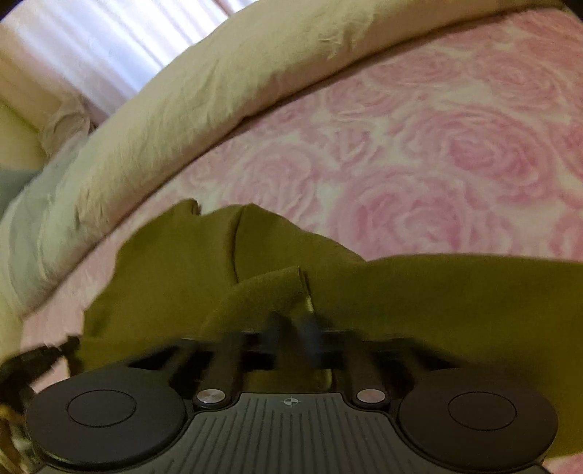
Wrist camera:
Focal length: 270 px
Q1. dist point (x=403, y=308) to point (x=195, y=95)? (in cm) Number only.
A1. 36.8

Q2. depth check: point (x=144, y=178) beyond point (x=403, y=308)?
A2. Yes

Q3. How far from the camera would you say point (x=195, y=95) is? (in cm) Number only.
A3. 31.8

Q4. Does the camera see point (x=261, y=205) from a shorter distance than point (x=494, y=194)?
A4. No

